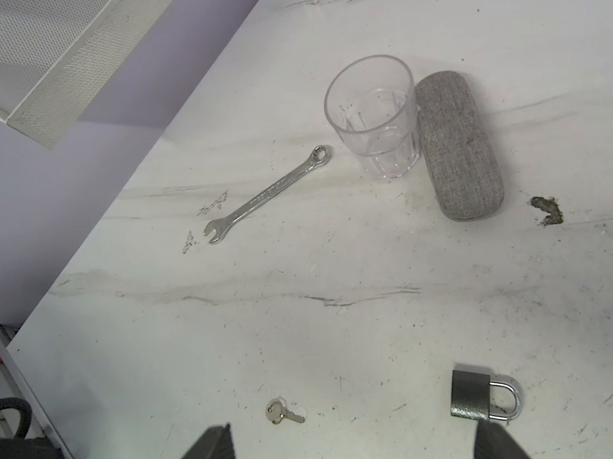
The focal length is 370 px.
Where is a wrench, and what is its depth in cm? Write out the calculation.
Location: (218, 226)
Edge pixels: (209, 235), (328, 148)
Size in the image = √((328 − 209)² + (235 − 148)²) = 147 px
Actual size ≈ 17.5 cm
Distance from the camera = focal length × actual size ÷ size in the image = 370 × 17.5 ÷ 147 = 44.0 cm
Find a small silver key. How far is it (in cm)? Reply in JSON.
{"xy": [276, 410], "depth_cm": 34.0}
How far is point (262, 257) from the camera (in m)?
0.41
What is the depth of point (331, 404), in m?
0.33
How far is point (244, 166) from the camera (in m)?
0.48
